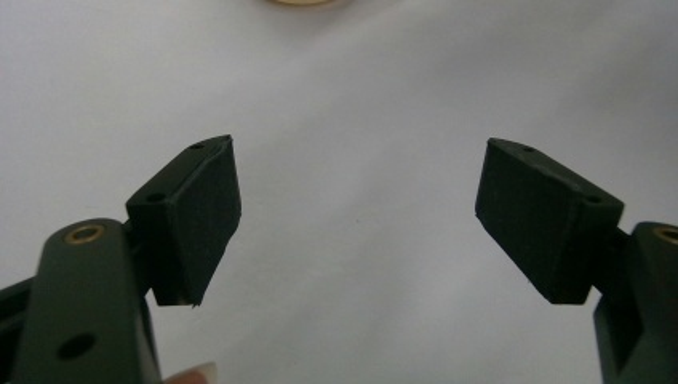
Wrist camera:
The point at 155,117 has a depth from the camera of 0.210 meters.
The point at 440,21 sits 0.256 meters from the camera.
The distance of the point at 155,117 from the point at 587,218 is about 0.220 meters.
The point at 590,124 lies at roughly 0.215 meters from the camera.
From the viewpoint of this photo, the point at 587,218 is 0.073 meters away.
